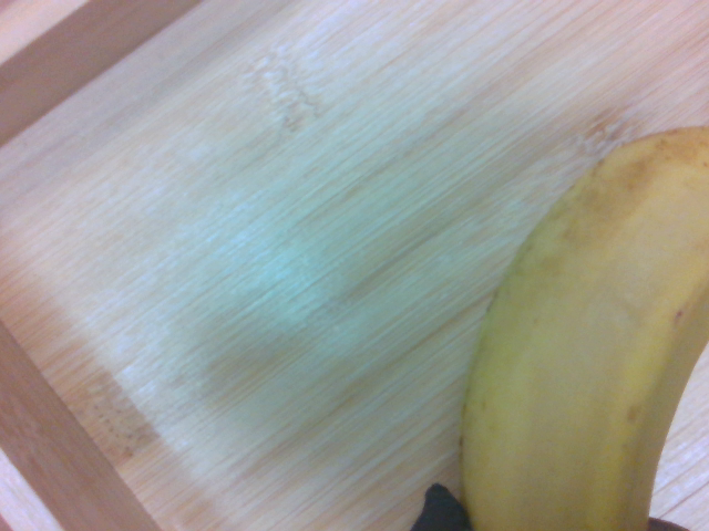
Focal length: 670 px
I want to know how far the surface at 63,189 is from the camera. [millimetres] ~161 mm
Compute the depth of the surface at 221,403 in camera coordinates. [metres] ~0.163 m
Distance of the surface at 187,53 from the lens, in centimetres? ~16.1 cm
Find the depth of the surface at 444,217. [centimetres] ~16.5 cm
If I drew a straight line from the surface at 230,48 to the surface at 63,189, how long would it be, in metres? ~0.052 m
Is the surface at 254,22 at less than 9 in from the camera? yes
